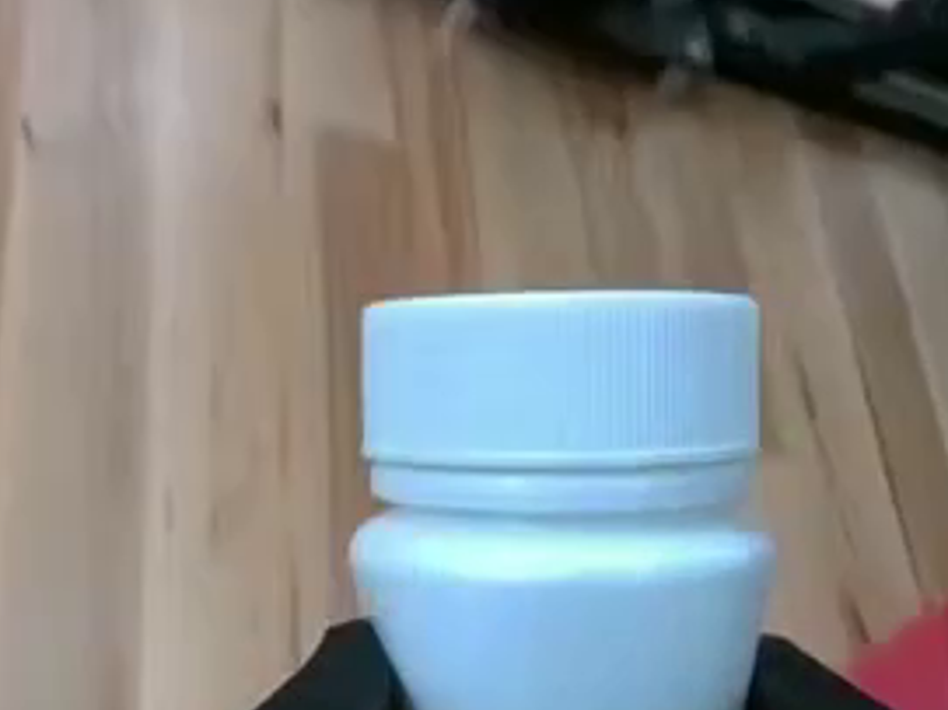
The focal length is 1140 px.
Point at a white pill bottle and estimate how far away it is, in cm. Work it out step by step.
Location: (561, 683)
Edges: (407, 704), (743, 704)
Size in the image = 743 - 407 = 336 px
Real size ≈ 2.8 cm
Depth = focal length * real size / size in the image = 1140 * 2.8 / 336 = 9.5 cm
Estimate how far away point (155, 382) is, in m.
0.35
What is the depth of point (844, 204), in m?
0.56
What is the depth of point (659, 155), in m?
0.50
